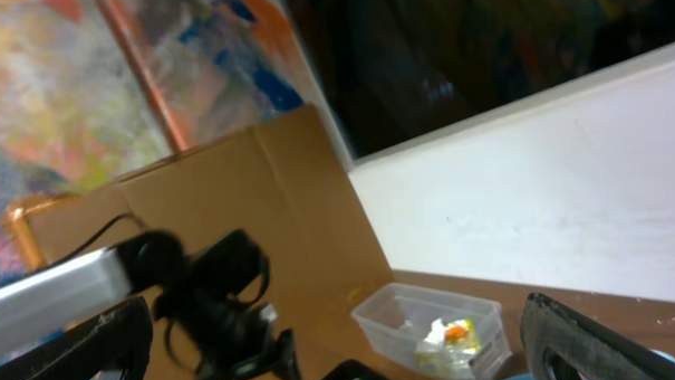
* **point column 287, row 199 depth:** 1.08 m
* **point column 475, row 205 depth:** 0.81 m
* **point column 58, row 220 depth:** 0.80 m
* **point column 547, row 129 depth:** 0.61 m
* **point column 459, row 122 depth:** 0.79 m
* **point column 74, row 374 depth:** 0.07 m
